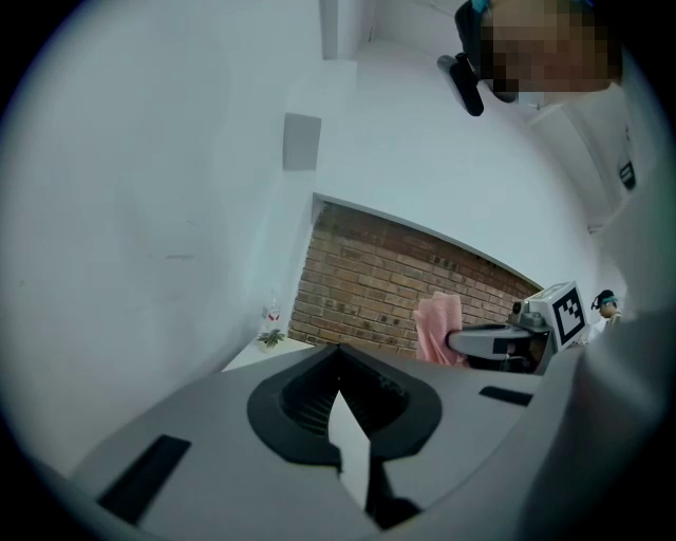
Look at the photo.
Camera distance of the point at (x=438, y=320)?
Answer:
17.8 cm
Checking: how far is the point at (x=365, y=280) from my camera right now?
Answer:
84.3 cm
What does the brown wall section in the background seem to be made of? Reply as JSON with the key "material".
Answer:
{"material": "brick"}
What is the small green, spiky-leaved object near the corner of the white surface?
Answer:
It is a small potted plant.
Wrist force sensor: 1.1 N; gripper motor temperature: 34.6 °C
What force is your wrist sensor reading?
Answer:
My wrist force sensor reads 1.1 N.
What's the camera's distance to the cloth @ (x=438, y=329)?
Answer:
17.6 cm
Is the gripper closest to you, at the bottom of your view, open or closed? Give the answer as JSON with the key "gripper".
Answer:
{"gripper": "closed"}
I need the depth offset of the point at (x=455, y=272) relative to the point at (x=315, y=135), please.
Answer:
36.2 cm
